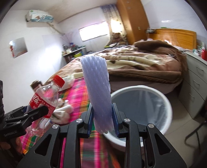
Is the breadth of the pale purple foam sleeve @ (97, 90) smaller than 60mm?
Yes.
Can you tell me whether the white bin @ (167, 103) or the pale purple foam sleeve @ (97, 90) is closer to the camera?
That's the pale purple foam sleeve.
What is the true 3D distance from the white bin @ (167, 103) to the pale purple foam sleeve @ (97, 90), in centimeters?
Looks like 23.9cm.
